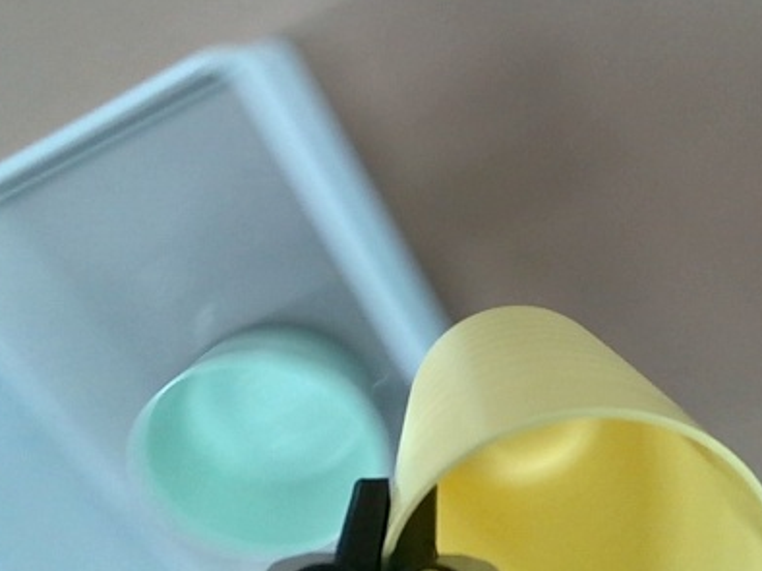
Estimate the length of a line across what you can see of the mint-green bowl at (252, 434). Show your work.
True size ≈ 13.6 cm
Edge pixels: (190, 535), (340, 347)
Apparent size = √((340 - 190)² + (535 - 347)²) = 241 px
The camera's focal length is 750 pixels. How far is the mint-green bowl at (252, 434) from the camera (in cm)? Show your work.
Distance from the camera = focal length × true size / apparent size = 750 × 13.6 / 241 = 42.3 cm
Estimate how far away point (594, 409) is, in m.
0.142
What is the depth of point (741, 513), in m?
0.159
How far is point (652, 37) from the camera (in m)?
0.336
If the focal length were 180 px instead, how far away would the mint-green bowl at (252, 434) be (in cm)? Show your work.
Distance from the camera = focal length × true size / apparent size = 180 × 13.6 / 241 = 10.2 cm
